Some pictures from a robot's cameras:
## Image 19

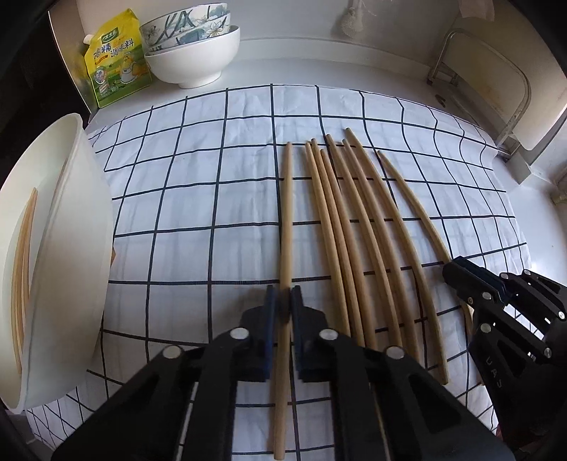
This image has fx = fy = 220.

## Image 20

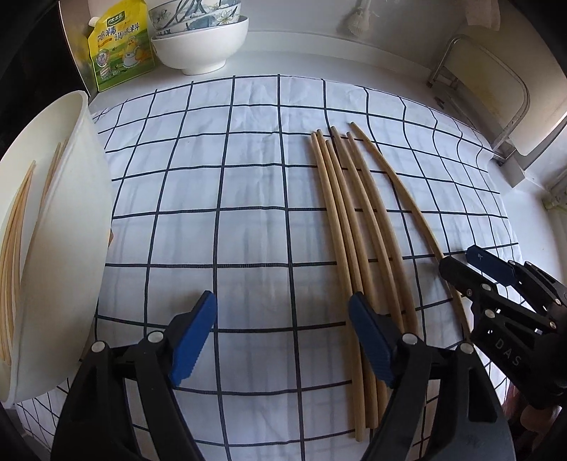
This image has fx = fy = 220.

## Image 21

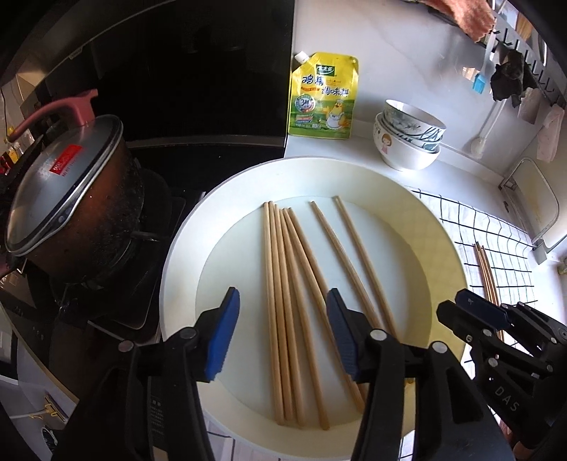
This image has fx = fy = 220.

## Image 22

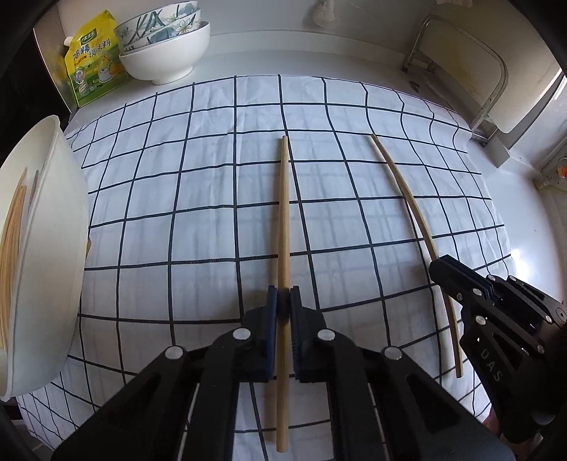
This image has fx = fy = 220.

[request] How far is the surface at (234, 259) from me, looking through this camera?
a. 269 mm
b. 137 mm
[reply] b. 137 mm
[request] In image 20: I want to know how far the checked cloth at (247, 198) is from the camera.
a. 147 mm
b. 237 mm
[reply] a. 147 mm
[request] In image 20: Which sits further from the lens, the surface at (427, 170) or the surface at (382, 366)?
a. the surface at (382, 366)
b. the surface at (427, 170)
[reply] b. the surface at (427, 170)
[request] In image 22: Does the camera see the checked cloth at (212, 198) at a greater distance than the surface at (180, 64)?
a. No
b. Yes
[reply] a. No
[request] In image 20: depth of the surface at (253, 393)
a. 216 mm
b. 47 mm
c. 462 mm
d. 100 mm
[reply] d. 100 mm
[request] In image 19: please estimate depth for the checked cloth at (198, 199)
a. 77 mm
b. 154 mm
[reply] b. 154 mm
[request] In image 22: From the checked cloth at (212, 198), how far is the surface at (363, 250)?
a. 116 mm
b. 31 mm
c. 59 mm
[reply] a. 116 mm
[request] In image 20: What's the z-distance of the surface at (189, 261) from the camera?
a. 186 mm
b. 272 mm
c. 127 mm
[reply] c. 127 mm
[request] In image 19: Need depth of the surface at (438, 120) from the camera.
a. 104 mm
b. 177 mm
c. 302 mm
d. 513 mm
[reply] b. 177 mm
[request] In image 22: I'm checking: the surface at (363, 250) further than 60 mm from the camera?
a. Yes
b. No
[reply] a. Yes
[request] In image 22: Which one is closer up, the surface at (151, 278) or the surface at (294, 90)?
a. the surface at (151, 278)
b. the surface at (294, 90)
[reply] a. the surface at (151, 278)
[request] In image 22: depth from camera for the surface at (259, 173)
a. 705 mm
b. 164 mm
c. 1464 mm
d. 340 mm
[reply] b. 164 mm
